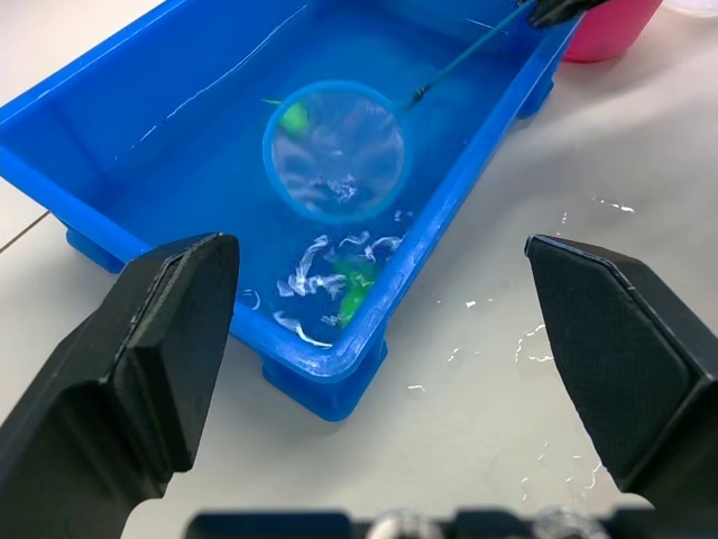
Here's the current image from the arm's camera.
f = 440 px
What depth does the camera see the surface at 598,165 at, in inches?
12.3in.
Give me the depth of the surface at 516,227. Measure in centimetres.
28.0cm.
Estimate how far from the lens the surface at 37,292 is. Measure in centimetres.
24.6cm.
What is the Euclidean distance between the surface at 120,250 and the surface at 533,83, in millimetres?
211mm.
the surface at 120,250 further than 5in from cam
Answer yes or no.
Yes.
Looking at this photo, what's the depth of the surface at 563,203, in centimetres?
29.2cm.
